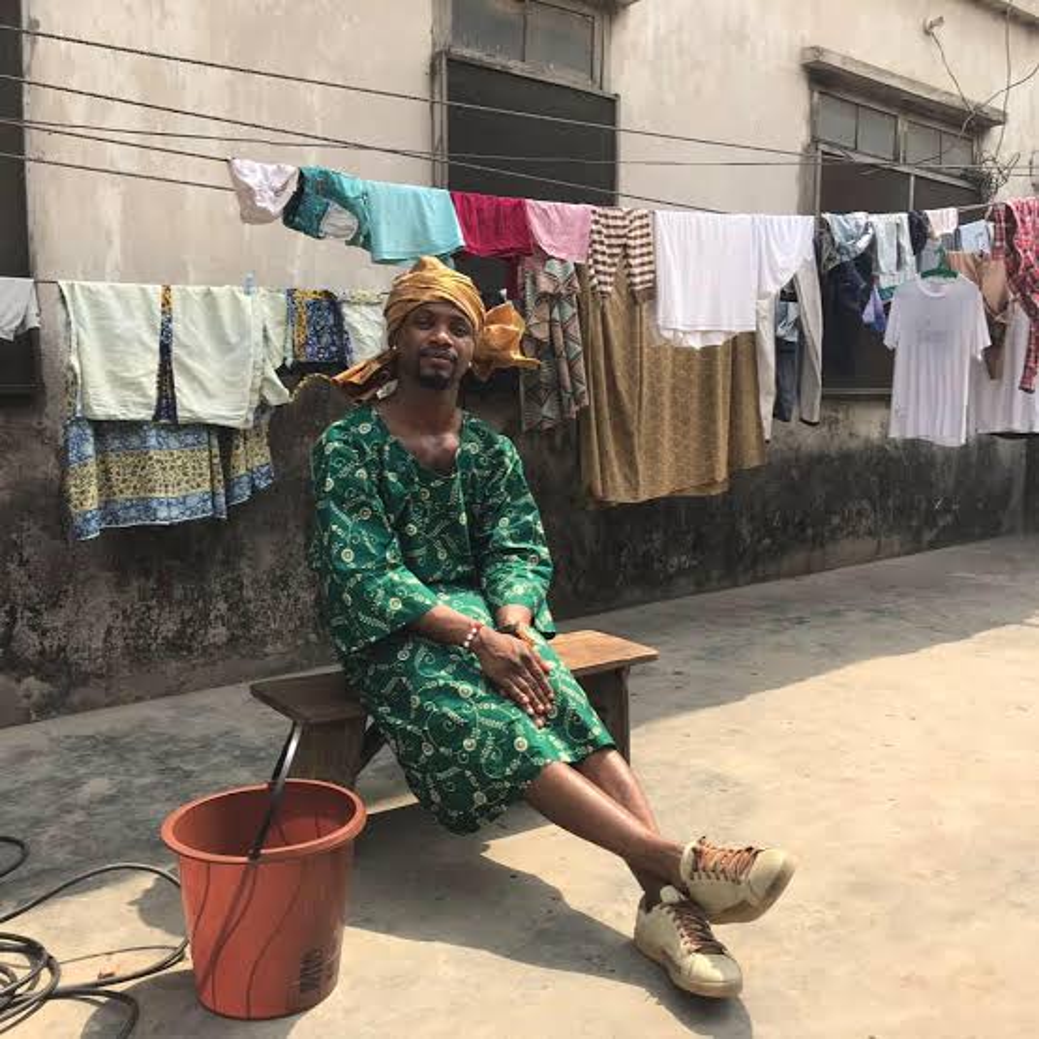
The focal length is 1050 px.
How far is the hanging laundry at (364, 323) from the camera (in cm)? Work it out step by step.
Endpoints: (350, 292), (363, 361)
True span ≈ 31.0 cm
Span in the image = √((363 − 350)² + (361 − 292)²) = 70 px
Distance from the camera = focal length × true span ÷ span in the image = 1050 × 31.0 ÷ 70 = 465.0 cm
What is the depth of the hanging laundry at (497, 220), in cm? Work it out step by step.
Endpoints: (451, 192), (532, 253)
True span ≈ 43.0 cm
Span in the image = √((532 − 451)² + (253 − 192)²) = 101 px
Distance from the camera = focal length × true span ÷ span in the image = 1050 × 43.0 ÷ 101 = 447.0 cm
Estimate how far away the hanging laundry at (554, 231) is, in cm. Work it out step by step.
Endpoints: (525, 209), (593, 209)
True span ≈ 30.3 cm
Span in the image = 593 − 525 = 68 px
Distance from the camera = focal length × true span ÷ span in the image = 1050 × 30.3 ÷ 68 = 467.9 cm
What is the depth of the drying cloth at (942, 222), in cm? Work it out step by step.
Endpoints: (922, 213), (958, 213)
True span ≈ 19.3 cm
Span in the image = 958 − 922 = 36 px
Distance from the camera = focal length × true span ÷ span in the image = 1050 × 19.3 ÷ 36 = 562.9 cm
